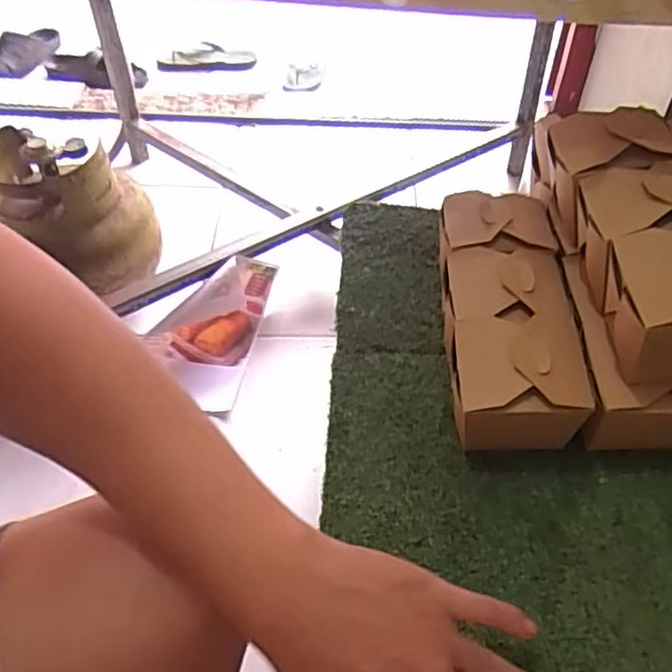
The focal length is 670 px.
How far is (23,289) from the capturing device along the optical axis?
1.228 feet

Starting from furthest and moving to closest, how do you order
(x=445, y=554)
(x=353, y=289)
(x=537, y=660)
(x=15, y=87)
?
(x=15, y=87) → (x=353, y=289) → (x=445, y=554) → (x=537, y=660)

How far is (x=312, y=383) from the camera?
1.196m

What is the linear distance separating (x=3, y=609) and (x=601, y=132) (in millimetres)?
530

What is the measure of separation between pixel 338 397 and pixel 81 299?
0.254m

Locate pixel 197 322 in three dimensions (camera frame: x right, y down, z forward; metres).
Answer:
(-0.225, -0.024, 1.129)

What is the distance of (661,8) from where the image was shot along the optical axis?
0.439m

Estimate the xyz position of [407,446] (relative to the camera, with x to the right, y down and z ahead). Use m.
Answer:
(0.059, 0.090, 0.551)

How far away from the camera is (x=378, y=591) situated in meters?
0.368

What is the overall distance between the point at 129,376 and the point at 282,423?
0.843m

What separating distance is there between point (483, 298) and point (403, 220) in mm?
210

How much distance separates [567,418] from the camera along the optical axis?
48.2 cm

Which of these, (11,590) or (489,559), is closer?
(11,590)

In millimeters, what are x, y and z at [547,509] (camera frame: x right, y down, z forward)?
(166, 136, 517)

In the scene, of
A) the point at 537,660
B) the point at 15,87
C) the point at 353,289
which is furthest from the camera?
the point at 15,87

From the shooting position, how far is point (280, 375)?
1197mm

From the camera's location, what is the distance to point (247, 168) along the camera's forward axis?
183.7cm

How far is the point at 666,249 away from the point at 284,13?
5.014 ft

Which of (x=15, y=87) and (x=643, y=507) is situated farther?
(x=15, y=87)

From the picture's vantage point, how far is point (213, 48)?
6.497 feet

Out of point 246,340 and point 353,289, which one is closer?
point 353,289

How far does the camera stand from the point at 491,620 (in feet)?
1.289

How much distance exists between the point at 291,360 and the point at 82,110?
0.971m
